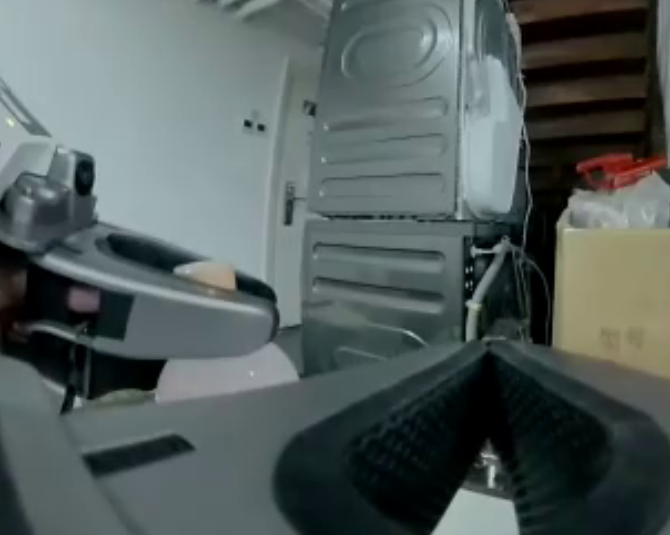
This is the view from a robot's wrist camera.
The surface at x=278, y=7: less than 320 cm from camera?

Yes.

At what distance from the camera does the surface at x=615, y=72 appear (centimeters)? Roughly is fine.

118

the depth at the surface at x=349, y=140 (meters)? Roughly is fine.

0.89

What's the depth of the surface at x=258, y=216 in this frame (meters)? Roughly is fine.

2.62

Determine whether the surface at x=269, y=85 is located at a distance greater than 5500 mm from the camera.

No.

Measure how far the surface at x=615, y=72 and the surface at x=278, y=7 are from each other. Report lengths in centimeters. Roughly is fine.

255

